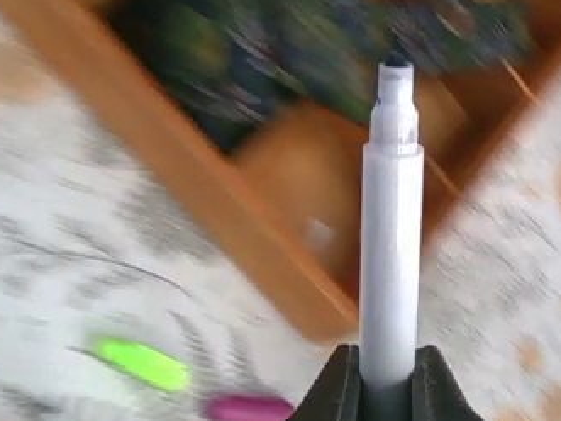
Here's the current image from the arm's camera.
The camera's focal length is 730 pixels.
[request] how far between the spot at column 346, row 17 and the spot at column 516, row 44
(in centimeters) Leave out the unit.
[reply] 14.1
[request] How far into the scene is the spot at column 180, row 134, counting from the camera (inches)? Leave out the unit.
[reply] 11.8
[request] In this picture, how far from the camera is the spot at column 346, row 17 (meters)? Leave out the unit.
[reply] 0.288
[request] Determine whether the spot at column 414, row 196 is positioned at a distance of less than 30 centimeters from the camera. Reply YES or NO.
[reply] YES
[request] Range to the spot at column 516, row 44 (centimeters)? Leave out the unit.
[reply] 38.6
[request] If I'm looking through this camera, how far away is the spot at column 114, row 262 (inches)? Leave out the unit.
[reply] 12.7
